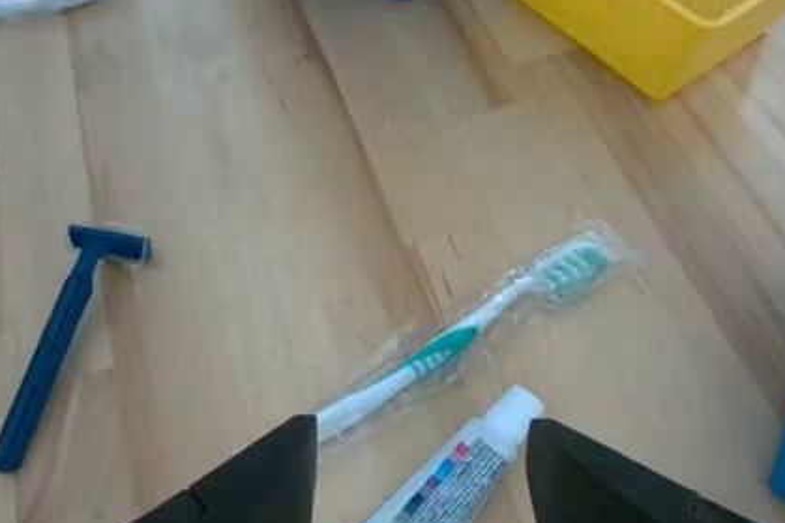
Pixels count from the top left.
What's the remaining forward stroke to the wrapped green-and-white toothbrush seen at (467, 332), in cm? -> 14 cm from the fingertips.
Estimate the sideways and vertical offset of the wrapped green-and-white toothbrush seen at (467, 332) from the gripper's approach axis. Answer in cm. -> Go 3 cm right and 3 cm down.
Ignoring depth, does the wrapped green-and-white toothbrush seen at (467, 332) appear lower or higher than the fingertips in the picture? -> The wrapped green-and-white toothbrush seen at (467, 332) is higher in the picture.
